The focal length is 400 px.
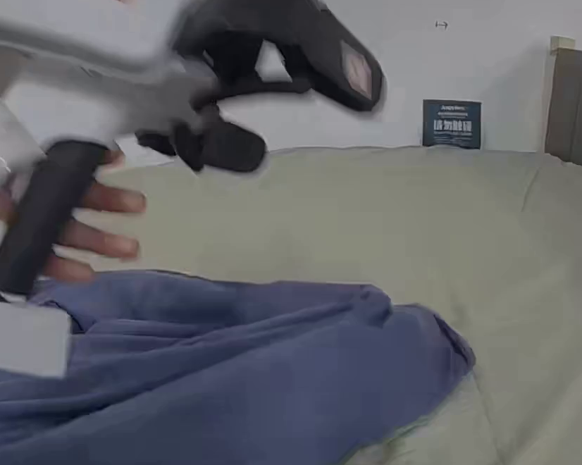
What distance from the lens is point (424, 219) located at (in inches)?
23.77

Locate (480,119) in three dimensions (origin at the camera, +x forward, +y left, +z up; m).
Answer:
(1.071, -0.544, 0.347)

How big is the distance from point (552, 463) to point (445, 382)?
0.117 meters

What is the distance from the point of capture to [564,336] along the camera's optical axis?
1.142ft

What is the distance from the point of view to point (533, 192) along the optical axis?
2.231 ft

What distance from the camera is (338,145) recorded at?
3.682 feet

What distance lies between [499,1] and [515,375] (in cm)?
105.2

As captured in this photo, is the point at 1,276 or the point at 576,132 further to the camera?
the point at 576,132

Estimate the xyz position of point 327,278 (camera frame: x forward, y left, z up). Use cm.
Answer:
(47.9, -4.5, -5.5)

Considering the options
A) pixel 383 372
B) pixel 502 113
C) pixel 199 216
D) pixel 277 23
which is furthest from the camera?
pixel 502 113

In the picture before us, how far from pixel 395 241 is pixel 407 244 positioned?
0.061 feet

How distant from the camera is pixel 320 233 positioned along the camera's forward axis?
58.8 centimetres

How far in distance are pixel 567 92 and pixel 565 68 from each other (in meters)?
0.071

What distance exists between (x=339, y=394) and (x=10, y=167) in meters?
0.254

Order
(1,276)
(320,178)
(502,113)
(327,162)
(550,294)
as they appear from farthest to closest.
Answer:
(502,113) > (327,162) > (320,178) > (550,294) > (1,276)

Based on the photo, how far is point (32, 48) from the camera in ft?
0.418

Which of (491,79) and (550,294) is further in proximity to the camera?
(491,79)

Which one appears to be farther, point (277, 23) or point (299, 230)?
point (299, 230)

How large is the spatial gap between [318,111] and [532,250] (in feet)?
2.403

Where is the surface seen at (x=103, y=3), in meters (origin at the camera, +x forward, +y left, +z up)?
(0.138, 0.075, 0.097)

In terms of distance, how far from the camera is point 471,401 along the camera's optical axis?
11.76 inches

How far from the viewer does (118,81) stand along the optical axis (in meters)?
0.156

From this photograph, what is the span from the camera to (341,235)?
1.896 ft
